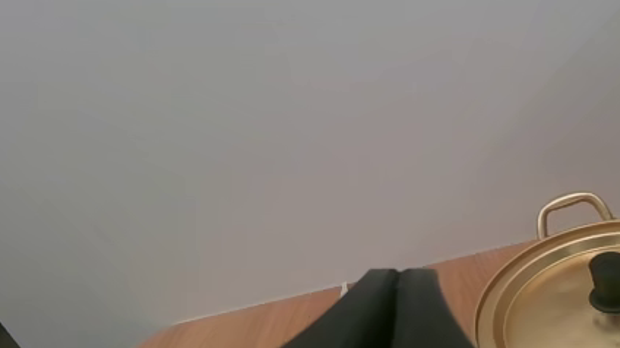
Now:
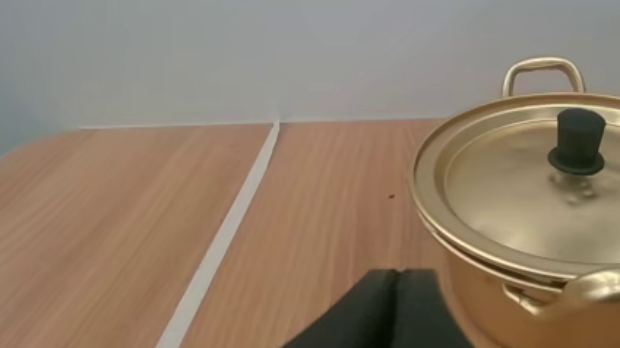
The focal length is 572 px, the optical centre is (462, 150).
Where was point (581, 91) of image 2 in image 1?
[608, 219]
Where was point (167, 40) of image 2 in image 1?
[239, 234]
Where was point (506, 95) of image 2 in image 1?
[542, 237]
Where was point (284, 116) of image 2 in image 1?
[349, 277]
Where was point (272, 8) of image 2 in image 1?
[323, 189]
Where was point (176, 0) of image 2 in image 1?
[242, 200]
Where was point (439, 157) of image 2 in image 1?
[495, 314]
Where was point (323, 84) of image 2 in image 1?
[379, 243]
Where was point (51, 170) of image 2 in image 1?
out of view
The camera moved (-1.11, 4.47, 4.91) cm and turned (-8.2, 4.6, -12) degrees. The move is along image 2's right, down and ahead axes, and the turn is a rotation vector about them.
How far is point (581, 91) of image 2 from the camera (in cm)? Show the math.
Same point in image 1: (608, 219)
Lens distortion: small
Corrected for the turn = (608, 219) rotated by (8.2, -4.6, 12) degrees = (550, 160)
Disparity in y = 160 - 91 = 69 px
Pixels from centre = 160 - 150 = 10 px
Depth = (focal length * move down - pixels from centre * move ahead) / disparity = (572 * 4.47 - 10 * 4.91) / 69 = (2556.84 - 49.1) / 69 = 2507.74 / 69 = 36.3 cm
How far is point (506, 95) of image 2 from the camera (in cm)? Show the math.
Same point in image 1: (542, 237)
Lens distortion: small
Corrected for the turn = (542, 237) rotated by (8.2, -4.6, 12) degrees = (484, 164)
Disparity in y = 164 - 95 = 69 px
Pixels from centre = 164 - 150 = 14 px
Depth = (focal length * move down - pixels from centre * move ahead) / disparity = (572 * 4.47 - 14 * 4.91) / 69 = (2556.84 - 68.74) / 69 = 2488.1 / 69 = 36.1 cm
